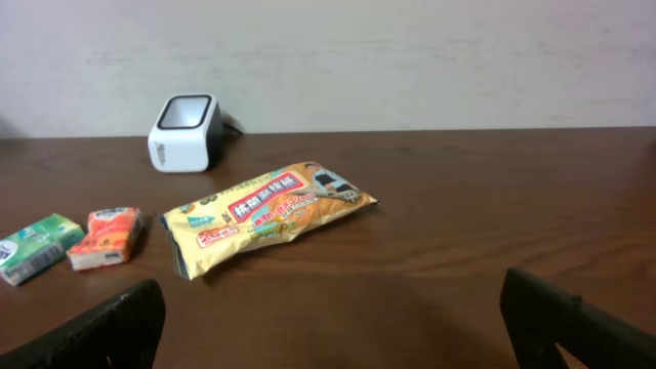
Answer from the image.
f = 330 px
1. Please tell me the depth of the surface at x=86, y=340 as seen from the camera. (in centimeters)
Approximately 6.6 centimeters
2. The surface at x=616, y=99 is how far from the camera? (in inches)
Approximately 21.9 inches
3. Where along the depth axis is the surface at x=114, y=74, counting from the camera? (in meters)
Approximately 0.569 meters
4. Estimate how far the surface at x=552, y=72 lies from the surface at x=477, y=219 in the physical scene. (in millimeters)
Approximately 337 millimeters
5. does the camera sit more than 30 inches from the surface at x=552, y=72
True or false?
False
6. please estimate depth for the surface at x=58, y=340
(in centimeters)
Approximately 6.4 centimeters
